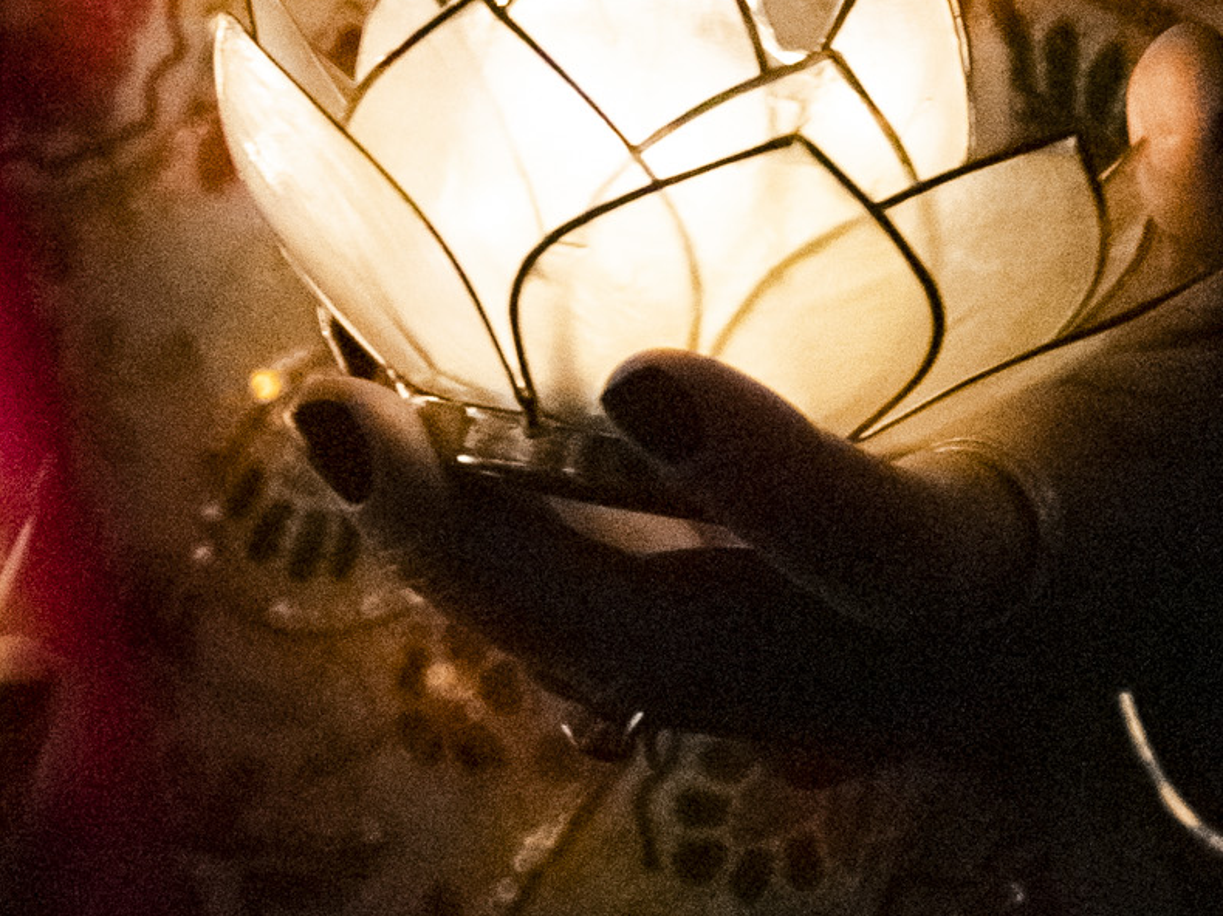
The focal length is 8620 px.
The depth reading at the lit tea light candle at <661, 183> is 1.131 m.
